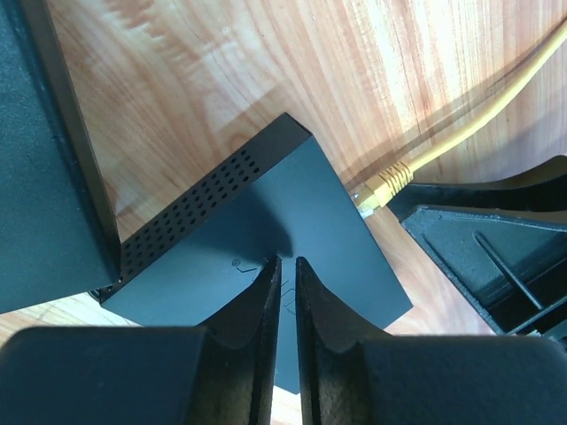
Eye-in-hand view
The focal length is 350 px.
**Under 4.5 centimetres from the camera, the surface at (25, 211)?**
Nope

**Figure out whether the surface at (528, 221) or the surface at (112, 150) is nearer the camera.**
The surface at (112, 150)

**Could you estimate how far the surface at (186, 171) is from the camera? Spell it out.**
Fourteen centimetres

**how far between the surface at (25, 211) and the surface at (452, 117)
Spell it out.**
Nineteen centimetres

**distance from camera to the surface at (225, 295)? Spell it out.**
Fifteen centimetres

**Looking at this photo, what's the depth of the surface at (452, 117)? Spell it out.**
Eighteen centimetres

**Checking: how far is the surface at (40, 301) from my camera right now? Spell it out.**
Ten centimetres

